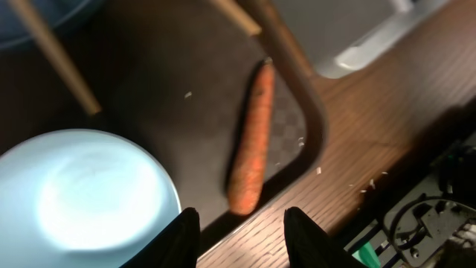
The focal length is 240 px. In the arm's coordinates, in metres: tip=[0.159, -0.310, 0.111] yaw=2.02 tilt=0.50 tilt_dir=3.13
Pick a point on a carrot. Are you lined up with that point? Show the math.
Carrot: at (245, 186)
Spot straight below the gripper: (206, 171)
Gap right in the picture ~ 0.028 m
Gap up in the picture ~ -0.008 m
Picture right, in the arm's axes = (cos(yaw), sin(yaw)) = (cos(2.02), sin(2.02)) = (-0.434, 0.901)
Picture up, in the arm's axes = (-sin(yaw), cos(yaw)) = (-0.901, -0.434)
Move = gap right * picture right + gap up * picture up = 0.028 * (-0.434, 0.901) + (-0.008) * (-0.901, -0.434) = (-0.005, 0.029) m
Goal = tip + move = (0.159, -0.310) + (-0.005, 0.029) = (0.154, -0.281) m
Distance to move = sqrt((-0.005)**2 + 0.029**2) = 0.029 m
Lined up (within 0.02 m)? 0.029 >= 0.02, so no
